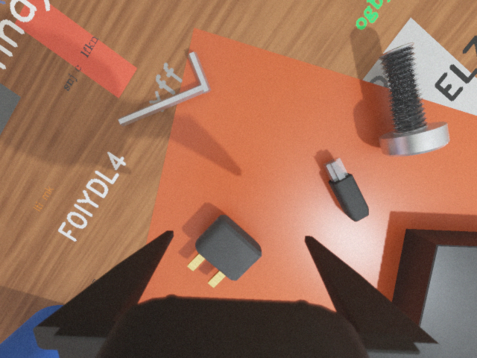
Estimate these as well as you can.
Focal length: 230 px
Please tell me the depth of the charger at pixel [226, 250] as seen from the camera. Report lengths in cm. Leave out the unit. 16.9
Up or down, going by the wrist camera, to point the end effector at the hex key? up
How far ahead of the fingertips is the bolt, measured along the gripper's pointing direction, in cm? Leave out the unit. 3.9
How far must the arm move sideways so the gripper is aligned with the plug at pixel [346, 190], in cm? right by 8.0
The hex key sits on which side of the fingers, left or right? left
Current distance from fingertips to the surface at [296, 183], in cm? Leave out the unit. 7.4
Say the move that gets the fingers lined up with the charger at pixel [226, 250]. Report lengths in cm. left by 1.0, down by 2.9
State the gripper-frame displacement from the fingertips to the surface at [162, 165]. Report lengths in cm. left by 6.2, up by 3.0, forward by 5.4
